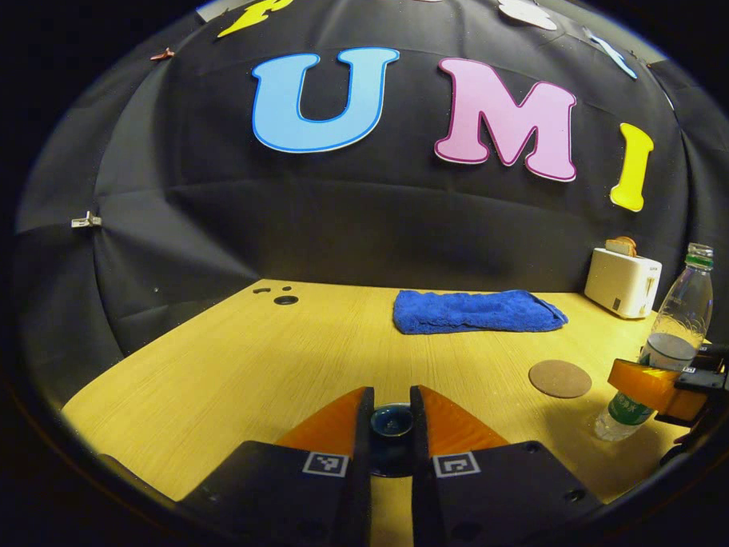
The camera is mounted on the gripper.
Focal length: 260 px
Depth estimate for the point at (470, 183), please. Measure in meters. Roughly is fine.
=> 0.47
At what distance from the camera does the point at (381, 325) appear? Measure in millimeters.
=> 443
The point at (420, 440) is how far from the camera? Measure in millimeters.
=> 81
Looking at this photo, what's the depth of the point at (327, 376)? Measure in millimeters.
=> 294
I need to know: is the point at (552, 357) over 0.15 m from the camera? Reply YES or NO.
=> YES.
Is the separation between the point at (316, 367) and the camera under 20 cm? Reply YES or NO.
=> NO.
